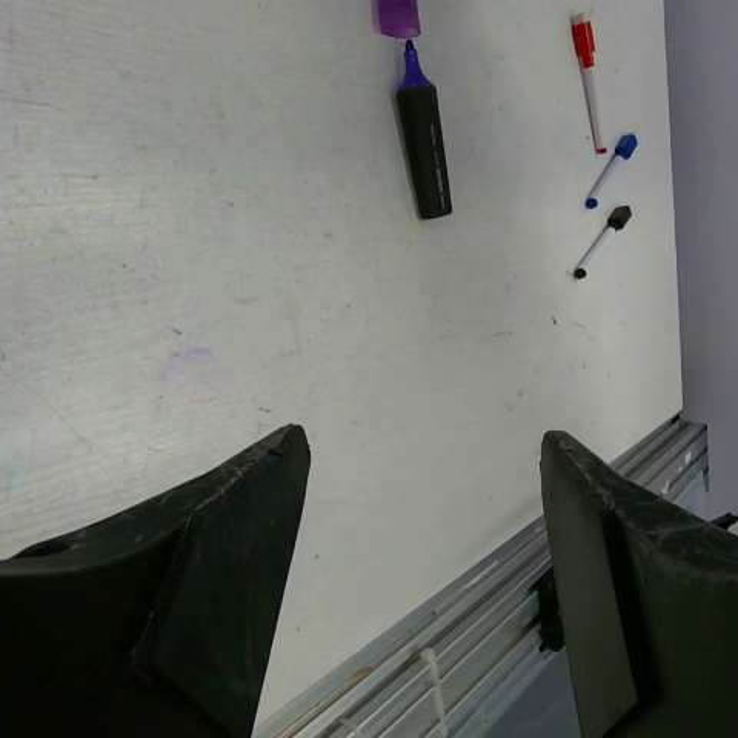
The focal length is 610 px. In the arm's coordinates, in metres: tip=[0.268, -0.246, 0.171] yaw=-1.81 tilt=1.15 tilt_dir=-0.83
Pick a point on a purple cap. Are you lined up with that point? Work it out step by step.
Purple cap: pixel (395, 26)
Going straight down, the gripper lands at: (139, 408)
Gap right in the picture ~ 0.131 m
Gap up in the picture ~ 0.205 m
Picture right, in the arm's axes = (cos(yaw), sin(yaw)) = (cos(-1.81), sin(-1.81)) = (-0.237, -0.972)
Picture up, in the arm's axes = (-sin(yaw), cos(yaw)) = (0.972, -0.237)
Move = gap right * picture right + gap up * picture up = 0.131 * (-0.237, -0.972) + 0.205 * (0.972, -0.237) = (0.168, -0.176) m
New position = tip + move = (0.268, -0.246) + (0.168, -0.176) = (0.436, -0.422) m
Distance to move = sqrt(0.168**2 + (-0.176)**2) = 0.243 m
Lined up (within 0.02 m)? 0.243 >= 0.02, so no
